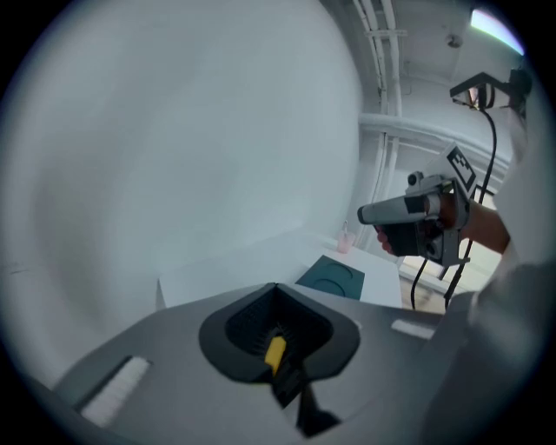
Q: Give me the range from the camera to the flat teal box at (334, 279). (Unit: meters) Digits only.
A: 0.313
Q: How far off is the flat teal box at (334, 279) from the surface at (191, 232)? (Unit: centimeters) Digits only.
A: 40.6
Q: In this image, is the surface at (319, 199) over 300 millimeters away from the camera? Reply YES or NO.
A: YES
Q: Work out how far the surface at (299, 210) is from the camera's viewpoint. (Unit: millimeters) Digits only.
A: 684
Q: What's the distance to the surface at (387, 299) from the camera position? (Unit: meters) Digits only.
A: 0.298
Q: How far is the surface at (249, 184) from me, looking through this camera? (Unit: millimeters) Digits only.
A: 429
